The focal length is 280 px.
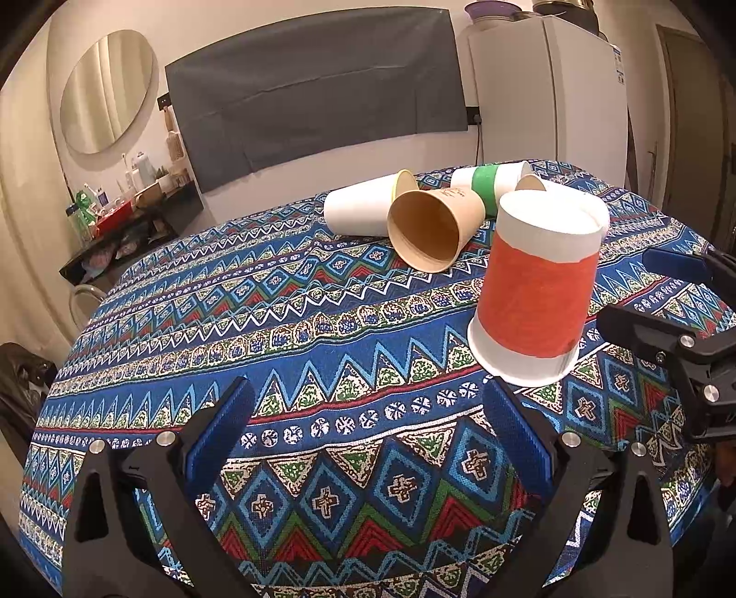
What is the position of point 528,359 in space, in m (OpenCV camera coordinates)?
(0.085, 0.031, 0.129)

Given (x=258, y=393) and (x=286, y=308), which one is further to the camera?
(x=286, y=308)

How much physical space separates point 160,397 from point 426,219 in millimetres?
282

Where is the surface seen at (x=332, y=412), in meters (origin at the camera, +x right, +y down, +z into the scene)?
(-0.019, 0.062, 0.147)

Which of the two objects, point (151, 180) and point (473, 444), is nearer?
point (473, 444)

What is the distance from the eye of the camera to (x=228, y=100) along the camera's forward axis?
30.11 inches

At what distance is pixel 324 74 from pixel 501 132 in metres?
0.727

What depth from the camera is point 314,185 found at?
104.9cm

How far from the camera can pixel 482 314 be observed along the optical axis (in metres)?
0.147

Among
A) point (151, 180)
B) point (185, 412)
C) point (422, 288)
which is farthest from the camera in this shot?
point (151, 180)

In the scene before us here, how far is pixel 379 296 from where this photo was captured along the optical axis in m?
0.222

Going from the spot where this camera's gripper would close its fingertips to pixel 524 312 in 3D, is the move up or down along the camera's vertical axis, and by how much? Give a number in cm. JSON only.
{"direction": "up", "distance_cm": 2.9}

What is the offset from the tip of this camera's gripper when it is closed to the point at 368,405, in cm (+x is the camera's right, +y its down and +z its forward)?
(0.1, 2.4, 1.9)

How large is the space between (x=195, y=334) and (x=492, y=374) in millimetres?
243

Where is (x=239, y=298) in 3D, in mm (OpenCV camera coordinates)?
(-125, -2, 261)

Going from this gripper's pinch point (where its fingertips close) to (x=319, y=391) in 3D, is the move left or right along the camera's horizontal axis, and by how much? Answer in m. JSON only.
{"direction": "left", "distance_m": 0.028}

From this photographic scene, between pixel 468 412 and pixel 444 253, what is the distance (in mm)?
156

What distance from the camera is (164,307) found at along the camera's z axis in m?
0.278

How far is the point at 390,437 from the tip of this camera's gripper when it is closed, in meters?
0.036

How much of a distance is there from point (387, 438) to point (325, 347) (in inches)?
3.08

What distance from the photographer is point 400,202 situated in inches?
8.94

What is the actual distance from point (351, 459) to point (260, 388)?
8.0 centimetres

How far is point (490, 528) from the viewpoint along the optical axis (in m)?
0.083

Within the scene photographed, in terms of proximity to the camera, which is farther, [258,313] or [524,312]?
[258,313]

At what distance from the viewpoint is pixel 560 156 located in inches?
26.43

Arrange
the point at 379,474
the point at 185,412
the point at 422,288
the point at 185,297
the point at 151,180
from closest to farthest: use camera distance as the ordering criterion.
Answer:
the point at 379,474
the point at 185,412
the point at 422,288
the point at 185,297
the point at 151,180

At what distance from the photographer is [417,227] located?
25.8 centimetres
